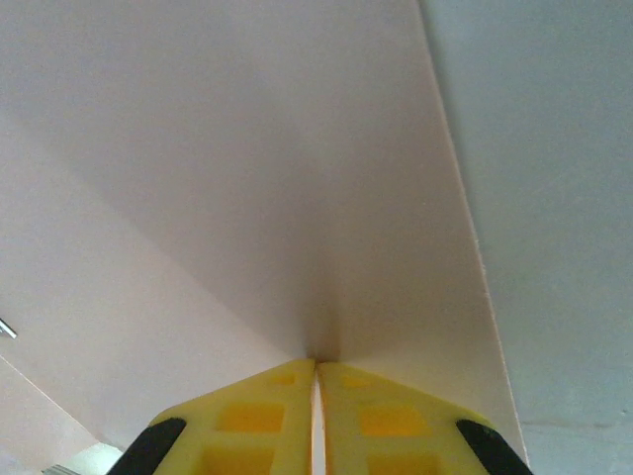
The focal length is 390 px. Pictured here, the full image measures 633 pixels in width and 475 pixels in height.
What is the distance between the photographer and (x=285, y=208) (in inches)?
2.53

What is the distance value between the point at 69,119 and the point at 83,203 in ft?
0.073

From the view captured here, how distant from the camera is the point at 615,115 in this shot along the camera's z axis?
1.47 inches

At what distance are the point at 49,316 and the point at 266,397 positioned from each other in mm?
116

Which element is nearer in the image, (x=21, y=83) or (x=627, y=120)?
(x=627, y=120)

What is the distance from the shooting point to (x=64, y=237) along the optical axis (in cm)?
10.1

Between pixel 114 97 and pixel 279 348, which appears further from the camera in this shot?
pixel 279 348

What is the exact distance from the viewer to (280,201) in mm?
64

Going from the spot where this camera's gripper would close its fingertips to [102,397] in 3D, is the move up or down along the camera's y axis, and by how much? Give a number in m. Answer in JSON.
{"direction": "down", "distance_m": 0.043}

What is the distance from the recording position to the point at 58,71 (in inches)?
2.57

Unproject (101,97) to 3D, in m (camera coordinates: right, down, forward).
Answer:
(-0.036, -0.024, 0.065)

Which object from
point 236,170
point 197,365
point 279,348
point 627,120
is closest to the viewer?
point 627,120

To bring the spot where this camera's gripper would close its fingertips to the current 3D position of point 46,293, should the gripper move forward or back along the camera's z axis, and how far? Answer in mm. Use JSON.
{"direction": "forward", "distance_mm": 37}

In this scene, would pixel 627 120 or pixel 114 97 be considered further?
pixel 114 97

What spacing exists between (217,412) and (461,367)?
0.044m

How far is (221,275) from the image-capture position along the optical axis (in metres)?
0.084

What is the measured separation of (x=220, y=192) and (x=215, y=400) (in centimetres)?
3.7

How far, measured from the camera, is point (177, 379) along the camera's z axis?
13.2cm

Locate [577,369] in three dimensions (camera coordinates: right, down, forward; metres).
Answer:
(0.041, 0.020, 0.060)

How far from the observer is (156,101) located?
6.1 cm

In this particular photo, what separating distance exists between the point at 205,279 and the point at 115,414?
156mm

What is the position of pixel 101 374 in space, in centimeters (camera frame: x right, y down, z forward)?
(-9.0, 5.8, 16.3)

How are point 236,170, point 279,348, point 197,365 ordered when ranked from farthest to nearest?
point 197,365 > point 279,348 > point 236,170

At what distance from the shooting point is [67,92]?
0.068 meters

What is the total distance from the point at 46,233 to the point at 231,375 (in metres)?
0.064

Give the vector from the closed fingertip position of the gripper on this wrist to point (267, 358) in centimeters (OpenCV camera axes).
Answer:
(-1.3, -0.3, 0.4)

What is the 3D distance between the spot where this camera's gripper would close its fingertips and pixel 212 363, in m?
0.036
